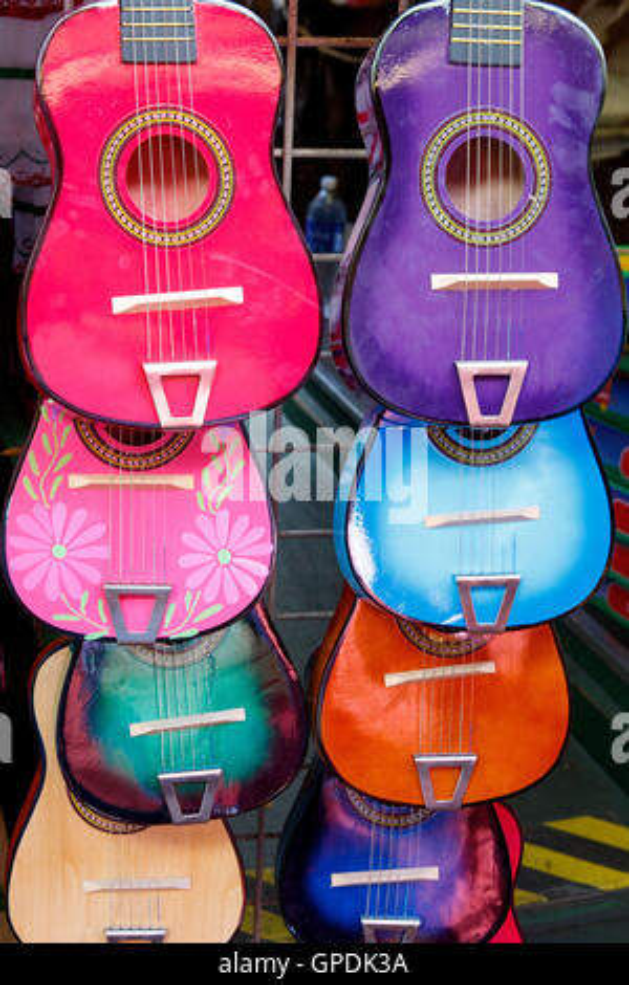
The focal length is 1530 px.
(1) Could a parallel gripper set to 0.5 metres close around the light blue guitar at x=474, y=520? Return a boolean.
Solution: true
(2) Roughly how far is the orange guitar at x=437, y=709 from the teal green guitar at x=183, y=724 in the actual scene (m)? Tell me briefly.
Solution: Roughly 0.25 metres.
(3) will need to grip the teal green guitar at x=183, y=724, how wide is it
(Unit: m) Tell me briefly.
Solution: Just about 0.24 metres.
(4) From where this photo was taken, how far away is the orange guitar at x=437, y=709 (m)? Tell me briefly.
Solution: Somewhere near 1.50 metres.
